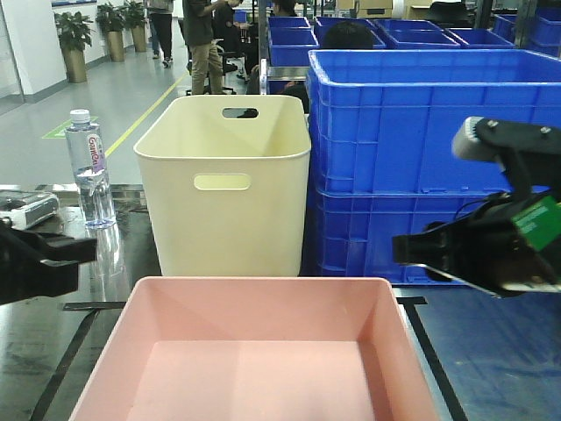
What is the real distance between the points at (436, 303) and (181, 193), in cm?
41.9
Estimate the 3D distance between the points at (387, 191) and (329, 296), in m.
0.178
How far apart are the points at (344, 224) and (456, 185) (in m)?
0.171
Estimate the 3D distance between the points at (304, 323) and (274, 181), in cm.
19.7
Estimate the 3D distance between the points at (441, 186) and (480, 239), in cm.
34.4
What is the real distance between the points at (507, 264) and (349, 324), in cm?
32.3
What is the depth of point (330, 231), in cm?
66.5
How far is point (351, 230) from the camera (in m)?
0.658
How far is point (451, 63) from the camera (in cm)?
84.3
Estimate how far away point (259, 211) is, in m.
0.617
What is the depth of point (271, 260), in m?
0.658
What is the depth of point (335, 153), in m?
0.608
